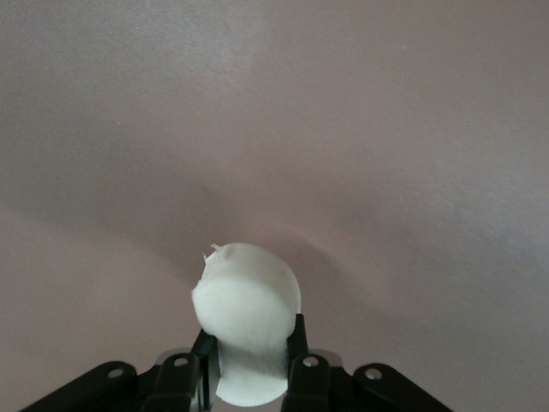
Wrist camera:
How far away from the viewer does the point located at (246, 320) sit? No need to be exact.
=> 133 millimeters
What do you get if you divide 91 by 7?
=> 13
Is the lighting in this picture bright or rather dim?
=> Rather dim and soft
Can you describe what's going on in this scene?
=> A black two-fingered gripper is holding a pale, rounded object with a bulbous top and a narrower lower part. Behind it is a plain, greyish-pink surface with soft shadows, and nothing else stands out.
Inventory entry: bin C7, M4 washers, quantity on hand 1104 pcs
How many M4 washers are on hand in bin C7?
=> There are 1104 pcs of M4 washers on hand in bin C7.
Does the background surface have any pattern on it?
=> No, it looks plain
